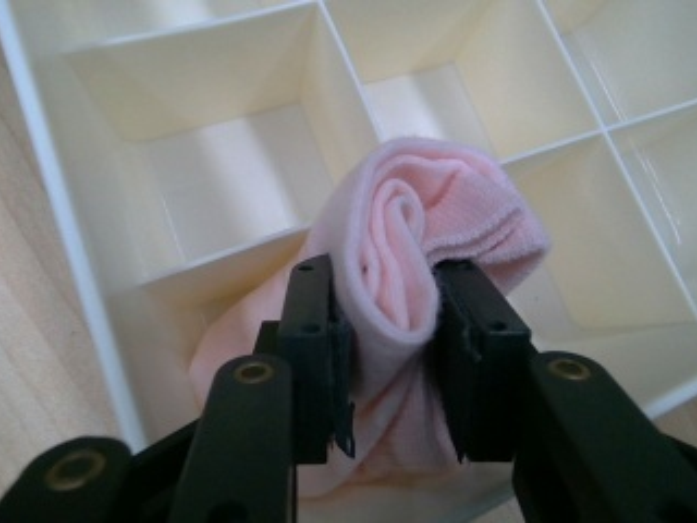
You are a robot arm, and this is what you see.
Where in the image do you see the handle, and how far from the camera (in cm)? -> The camera can't see the handle from here.
